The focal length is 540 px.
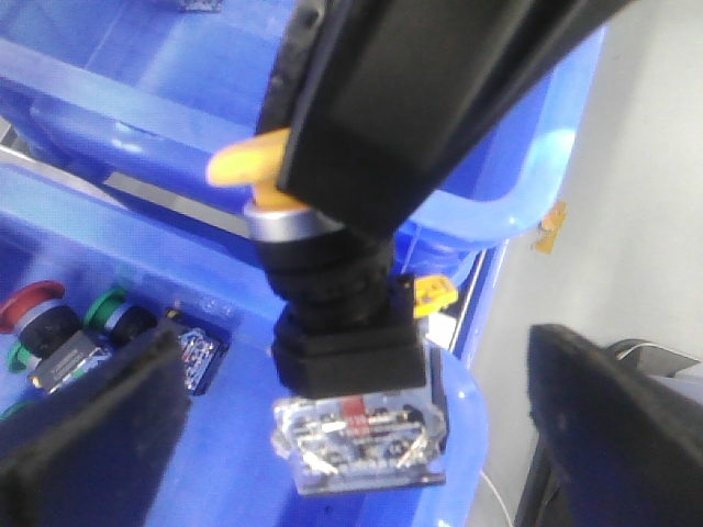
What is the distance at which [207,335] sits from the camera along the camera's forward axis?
31.2 centimetres

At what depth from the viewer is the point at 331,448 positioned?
135 mm

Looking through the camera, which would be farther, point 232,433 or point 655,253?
point 655,253

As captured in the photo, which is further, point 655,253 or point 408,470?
point 655,253

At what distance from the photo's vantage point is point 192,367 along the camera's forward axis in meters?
0.306

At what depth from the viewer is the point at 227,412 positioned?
1.071ft

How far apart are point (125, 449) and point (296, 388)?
0.148 feet

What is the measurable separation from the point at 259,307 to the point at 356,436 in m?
0.069

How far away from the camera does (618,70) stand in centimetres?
129.2

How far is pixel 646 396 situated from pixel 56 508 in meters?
0.078

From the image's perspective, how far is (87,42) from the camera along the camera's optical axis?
14.96 inches

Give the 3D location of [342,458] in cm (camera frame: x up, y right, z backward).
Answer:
(-5.5, -0.3, -13.6)

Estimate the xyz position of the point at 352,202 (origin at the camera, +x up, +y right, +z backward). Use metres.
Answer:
(0.006, 0.000, -0.089)

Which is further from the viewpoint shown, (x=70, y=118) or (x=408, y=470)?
(x=70, y=118)

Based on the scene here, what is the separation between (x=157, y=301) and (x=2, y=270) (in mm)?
121

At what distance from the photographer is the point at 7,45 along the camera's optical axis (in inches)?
8.58

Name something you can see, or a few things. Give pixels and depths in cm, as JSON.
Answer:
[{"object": "yellow button", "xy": [247, 165], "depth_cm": 9.9}]

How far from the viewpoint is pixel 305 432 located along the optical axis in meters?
0.132
